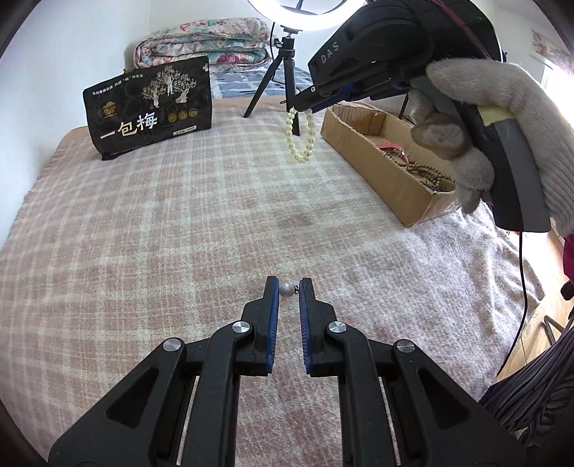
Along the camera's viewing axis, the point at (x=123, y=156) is 11.7 inches out.
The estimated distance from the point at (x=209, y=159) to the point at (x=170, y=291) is 8.2 inches.
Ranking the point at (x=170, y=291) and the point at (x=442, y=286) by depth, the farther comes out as the point at (x=442, y=286).
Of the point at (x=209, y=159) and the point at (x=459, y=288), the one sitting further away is the point at (x=209, y=159).
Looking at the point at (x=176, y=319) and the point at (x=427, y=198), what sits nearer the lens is the point at (x=176, y=319).
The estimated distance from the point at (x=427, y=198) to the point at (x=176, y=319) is 11.1 inches.
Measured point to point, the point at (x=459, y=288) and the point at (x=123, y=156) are 21.3 inches apart.
